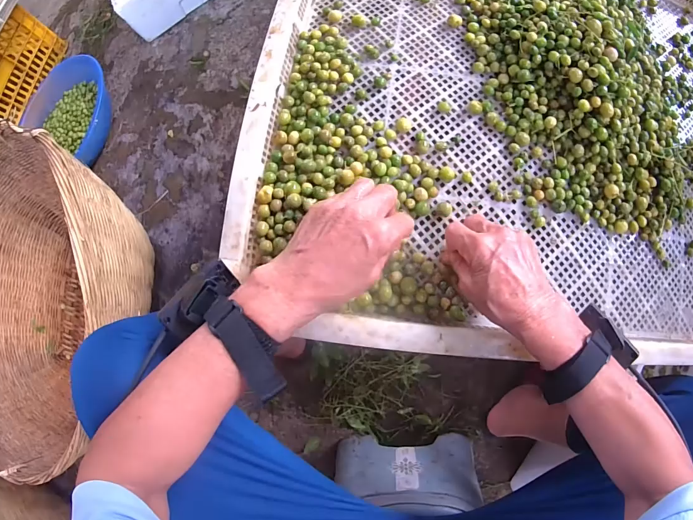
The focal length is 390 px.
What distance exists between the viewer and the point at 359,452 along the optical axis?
582 millimetres

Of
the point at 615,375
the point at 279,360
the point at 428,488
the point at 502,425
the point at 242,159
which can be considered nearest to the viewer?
the point at 615,375

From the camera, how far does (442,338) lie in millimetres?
324

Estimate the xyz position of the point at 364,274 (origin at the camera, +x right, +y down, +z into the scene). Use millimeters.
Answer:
(13, 10, 276)

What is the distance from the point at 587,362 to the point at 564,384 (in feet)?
0.086

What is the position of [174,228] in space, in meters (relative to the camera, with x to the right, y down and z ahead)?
(-0.339, -0.062, 0.705)

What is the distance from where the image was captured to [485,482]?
0.620m

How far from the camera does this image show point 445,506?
16.64 inches

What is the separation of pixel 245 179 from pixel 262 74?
11.5 centimetres

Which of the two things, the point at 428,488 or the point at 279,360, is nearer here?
the point at 428,488

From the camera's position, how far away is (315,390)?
659 millimetres

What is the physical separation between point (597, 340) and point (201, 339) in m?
0.295

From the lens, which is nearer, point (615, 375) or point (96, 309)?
point (615, 375)

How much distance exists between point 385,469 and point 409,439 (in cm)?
13.3

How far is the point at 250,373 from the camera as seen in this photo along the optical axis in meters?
0.248

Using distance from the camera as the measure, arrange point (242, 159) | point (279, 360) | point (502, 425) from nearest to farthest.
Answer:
1. point (242, 159)
2. point (502, 425)
3. point (279, 360)

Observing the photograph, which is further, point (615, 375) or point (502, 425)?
point (502, 425)

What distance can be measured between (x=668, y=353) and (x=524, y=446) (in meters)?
0.405

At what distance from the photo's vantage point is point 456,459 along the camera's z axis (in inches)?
21.17

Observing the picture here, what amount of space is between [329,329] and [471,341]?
125 millimetres

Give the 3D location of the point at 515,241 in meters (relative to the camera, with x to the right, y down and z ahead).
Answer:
(0.133, -0.015, 0.286)

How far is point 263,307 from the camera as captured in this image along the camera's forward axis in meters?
0.258

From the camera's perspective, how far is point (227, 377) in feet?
0.816
